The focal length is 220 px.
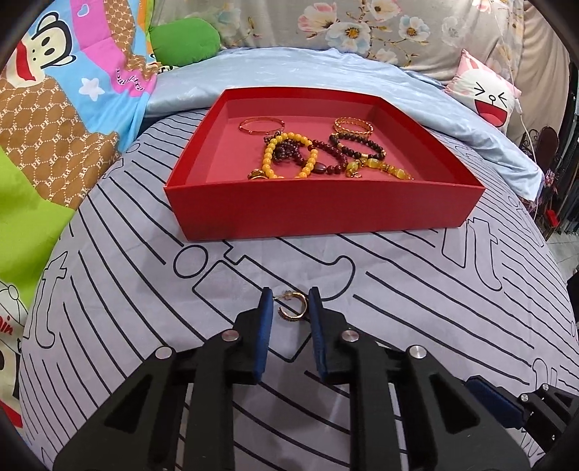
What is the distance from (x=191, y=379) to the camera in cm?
6.4

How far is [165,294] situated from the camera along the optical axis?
0.405ft

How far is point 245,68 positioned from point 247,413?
634 millimetres

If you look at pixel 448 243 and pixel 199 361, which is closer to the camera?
pixel 199 361

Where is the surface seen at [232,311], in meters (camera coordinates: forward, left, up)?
(0.121, 0.033, -0.044)

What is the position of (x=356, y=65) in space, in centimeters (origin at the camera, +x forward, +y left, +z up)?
(68.4, -27.4, 69.4)

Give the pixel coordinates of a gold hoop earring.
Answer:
(294, 307)

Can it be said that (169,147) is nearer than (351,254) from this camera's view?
No

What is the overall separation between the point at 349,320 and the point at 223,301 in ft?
0.247

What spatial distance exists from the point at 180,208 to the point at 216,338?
0.271 ft

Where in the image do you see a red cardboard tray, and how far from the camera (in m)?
[318, 206], 0.134 m

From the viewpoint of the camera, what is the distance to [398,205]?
0.455 ft

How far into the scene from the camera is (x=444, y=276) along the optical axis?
139 mm

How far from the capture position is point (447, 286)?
0.441 feet

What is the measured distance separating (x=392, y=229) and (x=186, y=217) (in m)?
0.149

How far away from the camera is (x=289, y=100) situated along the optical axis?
0.284 meters

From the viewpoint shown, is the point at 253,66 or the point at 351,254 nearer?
the point at 351,254

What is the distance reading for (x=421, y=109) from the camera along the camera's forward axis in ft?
1.108

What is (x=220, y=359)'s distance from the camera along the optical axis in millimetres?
64
